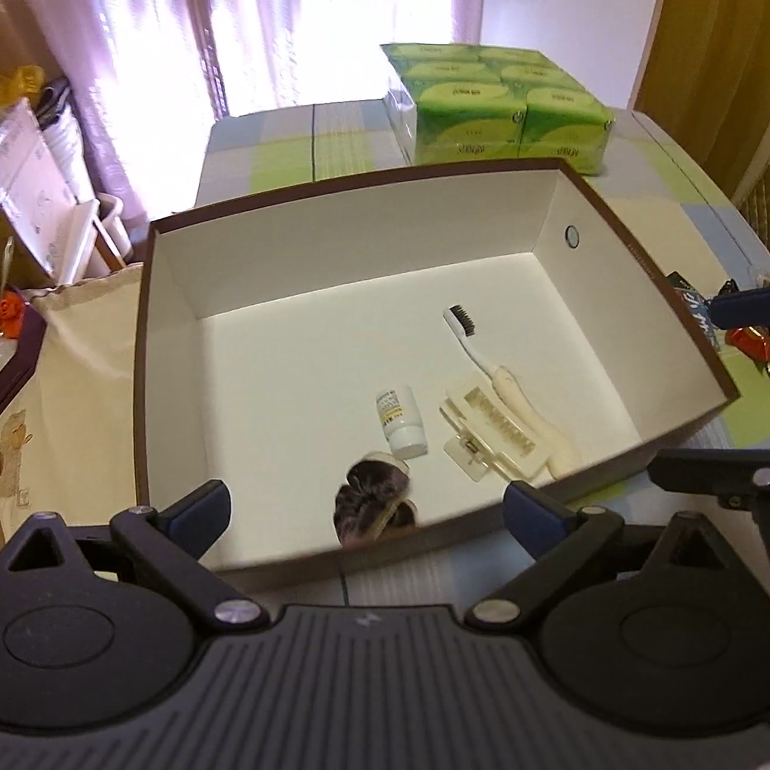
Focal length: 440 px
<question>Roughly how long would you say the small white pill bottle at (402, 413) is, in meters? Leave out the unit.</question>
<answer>0.050</answer>
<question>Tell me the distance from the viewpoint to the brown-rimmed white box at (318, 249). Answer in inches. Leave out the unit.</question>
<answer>13.7</answer>
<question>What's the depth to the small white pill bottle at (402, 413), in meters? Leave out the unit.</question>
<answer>0.301</answer>
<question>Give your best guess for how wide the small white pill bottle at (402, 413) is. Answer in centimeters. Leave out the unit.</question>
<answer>2.7</answer>
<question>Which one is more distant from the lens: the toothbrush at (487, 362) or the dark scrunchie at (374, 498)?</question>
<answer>toothbrush</answer>
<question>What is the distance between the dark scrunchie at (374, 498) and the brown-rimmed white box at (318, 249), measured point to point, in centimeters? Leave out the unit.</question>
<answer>20.2</answer>
